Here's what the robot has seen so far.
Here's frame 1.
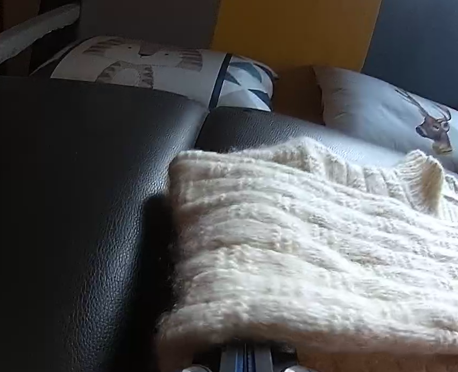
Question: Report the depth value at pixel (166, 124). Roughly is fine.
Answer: 11 in

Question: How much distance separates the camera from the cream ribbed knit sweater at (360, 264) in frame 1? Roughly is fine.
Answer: 5 in

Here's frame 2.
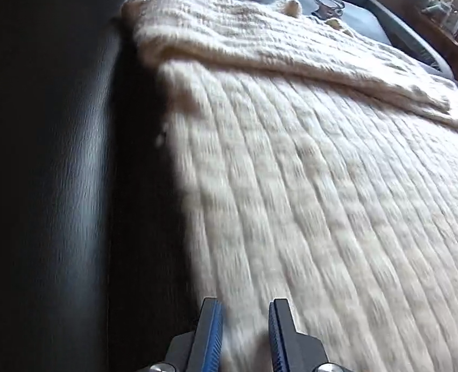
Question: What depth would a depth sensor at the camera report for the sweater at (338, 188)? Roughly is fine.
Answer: 7 in

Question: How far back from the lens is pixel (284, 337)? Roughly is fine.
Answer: 4 in

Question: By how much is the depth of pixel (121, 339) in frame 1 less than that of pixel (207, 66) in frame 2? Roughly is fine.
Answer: 4 in

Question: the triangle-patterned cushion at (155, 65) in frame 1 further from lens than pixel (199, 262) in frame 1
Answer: yes

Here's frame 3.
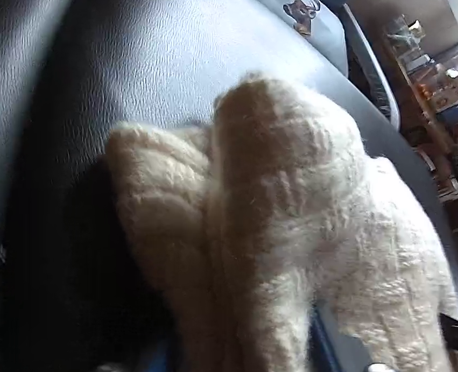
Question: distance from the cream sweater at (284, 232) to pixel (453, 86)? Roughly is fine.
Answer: 69 in

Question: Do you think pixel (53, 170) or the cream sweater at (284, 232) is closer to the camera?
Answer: the cream sweater at (284, 232)

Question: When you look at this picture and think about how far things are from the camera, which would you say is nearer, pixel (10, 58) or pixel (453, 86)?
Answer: pixel (10, 58)

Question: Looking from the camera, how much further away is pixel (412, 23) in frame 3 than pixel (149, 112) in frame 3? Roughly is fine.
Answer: 43 in

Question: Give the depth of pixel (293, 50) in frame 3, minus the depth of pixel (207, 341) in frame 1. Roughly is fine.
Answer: 11 in

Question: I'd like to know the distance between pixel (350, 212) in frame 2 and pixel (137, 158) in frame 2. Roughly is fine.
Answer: 5 in

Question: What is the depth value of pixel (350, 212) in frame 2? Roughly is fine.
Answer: 7 in

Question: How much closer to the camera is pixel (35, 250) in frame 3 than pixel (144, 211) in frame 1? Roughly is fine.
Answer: 4 in

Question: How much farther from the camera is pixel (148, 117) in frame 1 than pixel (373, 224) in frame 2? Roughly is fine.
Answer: 5 in

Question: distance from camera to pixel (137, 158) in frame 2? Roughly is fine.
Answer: 7 in

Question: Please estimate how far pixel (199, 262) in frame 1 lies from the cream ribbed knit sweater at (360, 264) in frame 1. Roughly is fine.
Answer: 3 in

